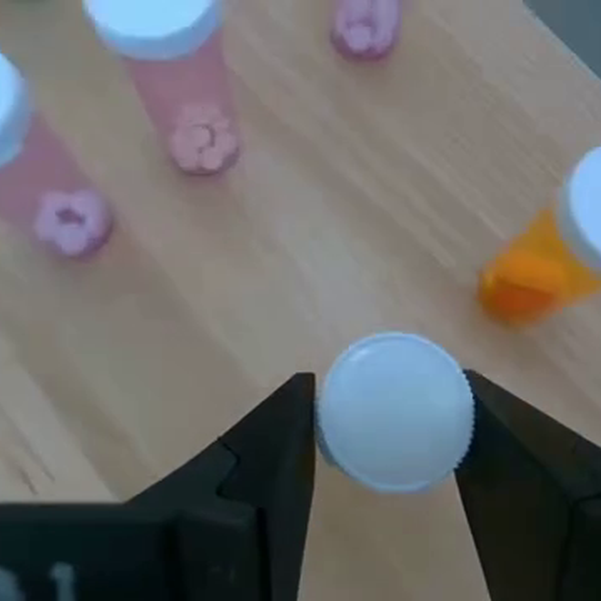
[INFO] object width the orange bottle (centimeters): 2.6
